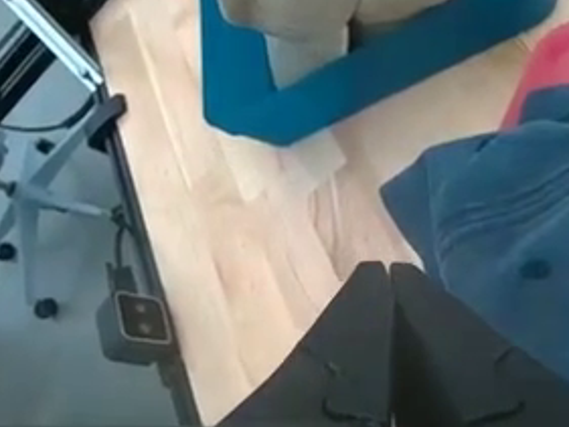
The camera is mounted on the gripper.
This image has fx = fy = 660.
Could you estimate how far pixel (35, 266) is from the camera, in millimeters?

About 2360 millimeters

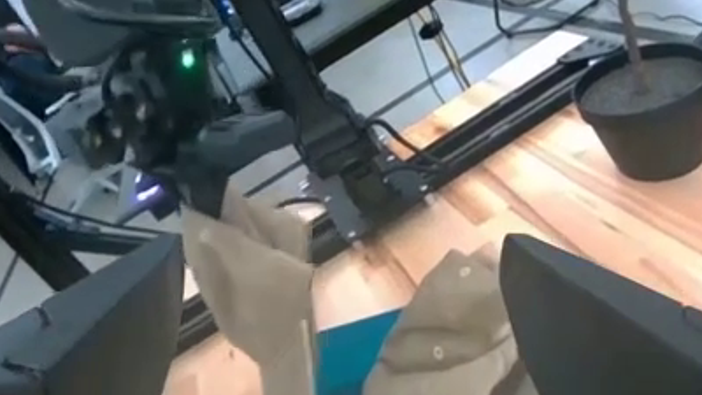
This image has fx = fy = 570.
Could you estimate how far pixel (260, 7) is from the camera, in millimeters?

About 600 millimeters

